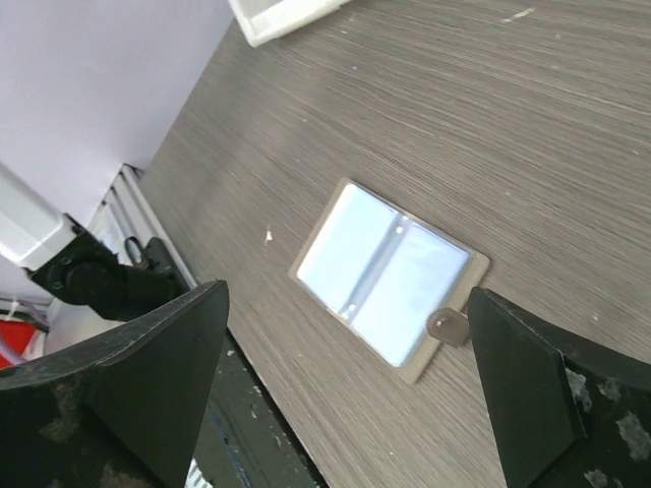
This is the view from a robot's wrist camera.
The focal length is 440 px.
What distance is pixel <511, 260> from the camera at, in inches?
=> The camera is 11.2 inches from pixel <511, 260>.
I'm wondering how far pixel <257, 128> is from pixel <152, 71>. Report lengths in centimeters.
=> Around 26.6 centimeters.
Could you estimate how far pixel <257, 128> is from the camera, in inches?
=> 20.4 inches or so.
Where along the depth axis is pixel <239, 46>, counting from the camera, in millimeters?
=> Somewhere near 599 millimeters.
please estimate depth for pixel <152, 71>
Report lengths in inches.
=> It's 26.4 inches away.
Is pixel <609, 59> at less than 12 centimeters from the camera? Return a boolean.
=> false
